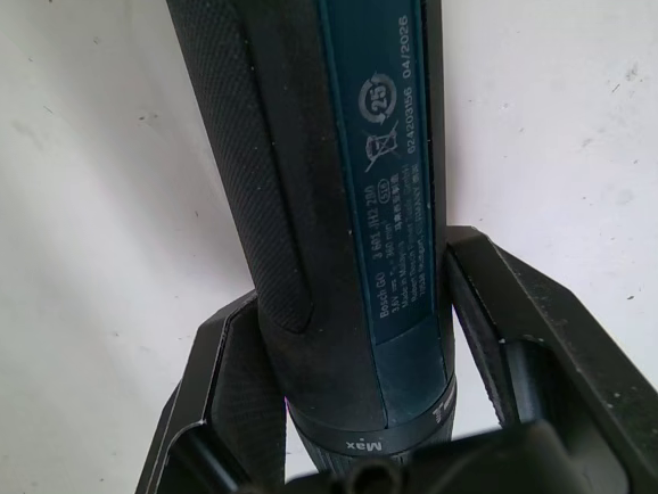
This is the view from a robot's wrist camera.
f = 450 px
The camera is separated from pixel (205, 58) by 2.4 inches.
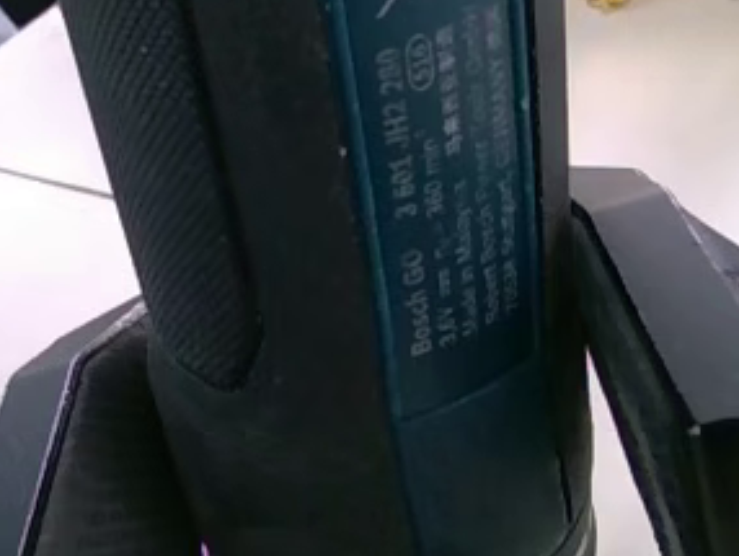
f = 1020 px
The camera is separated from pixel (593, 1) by 16.2 inches.
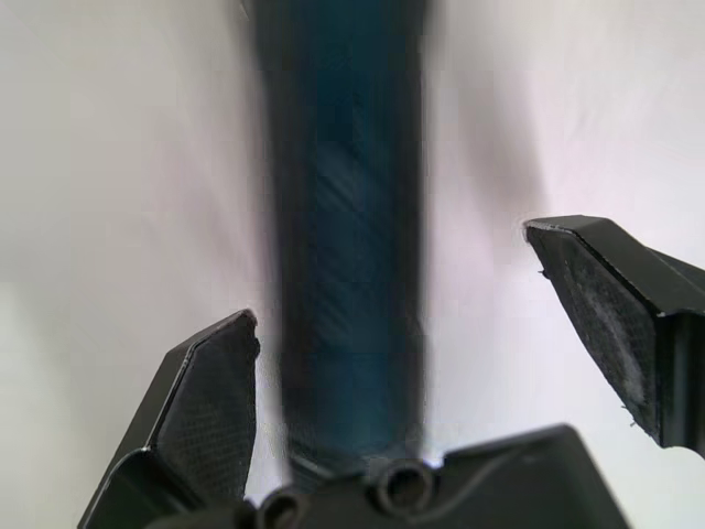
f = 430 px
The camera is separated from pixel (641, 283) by 2.5 inches.
